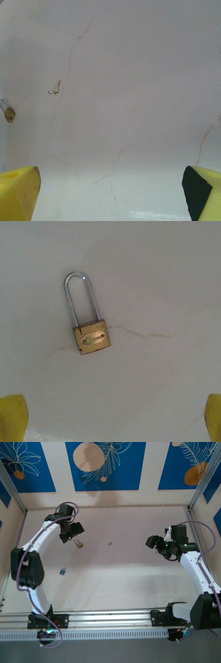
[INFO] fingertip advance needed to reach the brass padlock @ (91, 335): 10.6 cm
